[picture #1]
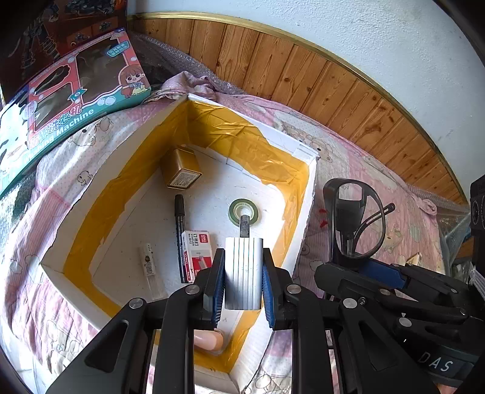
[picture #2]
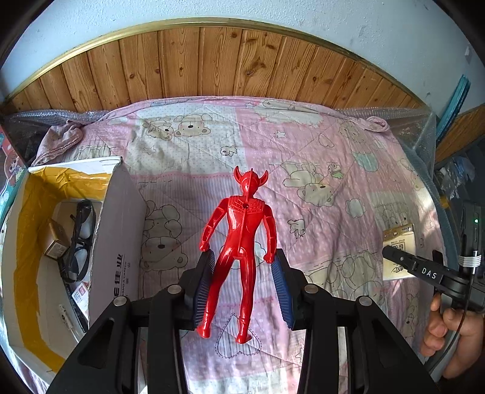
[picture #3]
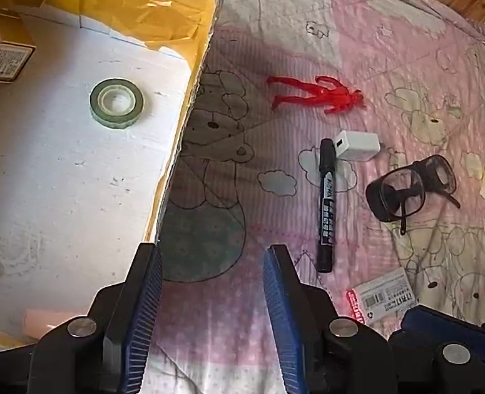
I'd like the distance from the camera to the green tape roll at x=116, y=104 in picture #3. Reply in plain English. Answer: It's roughly 32.9 centimeters from the lens.
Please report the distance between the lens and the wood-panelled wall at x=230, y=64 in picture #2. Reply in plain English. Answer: Maybe 34.9 centimeters.
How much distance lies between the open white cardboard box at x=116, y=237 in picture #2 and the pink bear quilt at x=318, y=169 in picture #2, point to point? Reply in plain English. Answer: My estimate is 38.7 centimeters.
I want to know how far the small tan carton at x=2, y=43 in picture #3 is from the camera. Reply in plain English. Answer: Looks like 25.2 centimeters.
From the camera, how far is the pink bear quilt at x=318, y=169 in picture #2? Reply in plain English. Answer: About 37.9 centimeters.
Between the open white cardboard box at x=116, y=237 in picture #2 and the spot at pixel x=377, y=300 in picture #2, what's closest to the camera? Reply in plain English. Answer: The open white cardboard box at x=116, y=237 in picture #2 is nearer the lens.
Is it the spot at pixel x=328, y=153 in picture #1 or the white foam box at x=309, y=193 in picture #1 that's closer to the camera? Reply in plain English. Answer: The nearer one is the white foam box at x=309, y=193 in picture #1.
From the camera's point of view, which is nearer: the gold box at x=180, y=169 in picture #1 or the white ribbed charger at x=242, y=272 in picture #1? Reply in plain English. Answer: That's the white ribbed charger.
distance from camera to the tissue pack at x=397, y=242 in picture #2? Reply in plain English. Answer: Roughly 19.1 centimeters from the viewpoint.
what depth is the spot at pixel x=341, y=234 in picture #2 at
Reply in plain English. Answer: 31.4 centimeters or so.
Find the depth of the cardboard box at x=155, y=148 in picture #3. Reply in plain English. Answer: The depth is 33.1 centimeters.
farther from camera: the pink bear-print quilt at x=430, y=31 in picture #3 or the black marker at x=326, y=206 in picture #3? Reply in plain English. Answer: The pink bear-print quilt, I'd say.
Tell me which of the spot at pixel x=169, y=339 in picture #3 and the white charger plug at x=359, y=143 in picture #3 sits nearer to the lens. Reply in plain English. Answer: The spot at pixel x=169, y=339 in picture #3, by the look of it.
